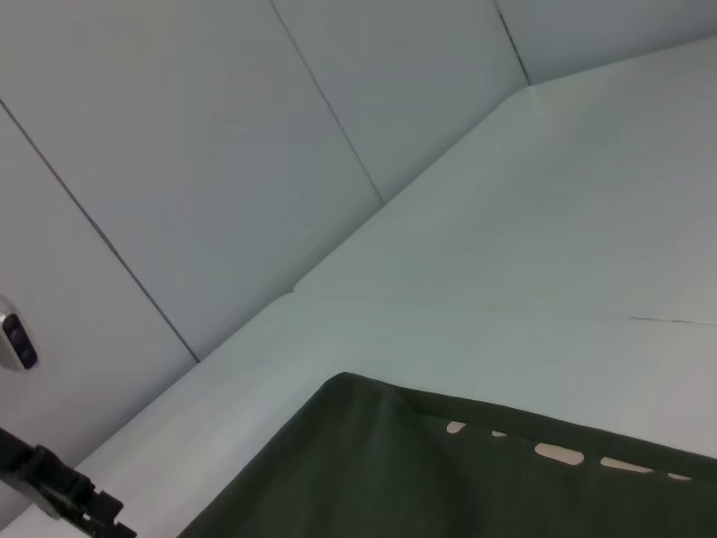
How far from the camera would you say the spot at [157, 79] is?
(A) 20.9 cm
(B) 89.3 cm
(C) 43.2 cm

B

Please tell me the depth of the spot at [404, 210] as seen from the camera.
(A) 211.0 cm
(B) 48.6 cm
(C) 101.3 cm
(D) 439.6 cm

C

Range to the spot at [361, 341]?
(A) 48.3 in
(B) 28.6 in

B

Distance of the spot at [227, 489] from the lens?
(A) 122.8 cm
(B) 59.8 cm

B

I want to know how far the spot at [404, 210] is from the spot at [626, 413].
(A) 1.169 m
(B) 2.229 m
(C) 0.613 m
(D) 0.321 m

C

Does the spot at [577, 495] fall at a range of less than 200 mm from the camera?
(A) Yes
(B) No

B

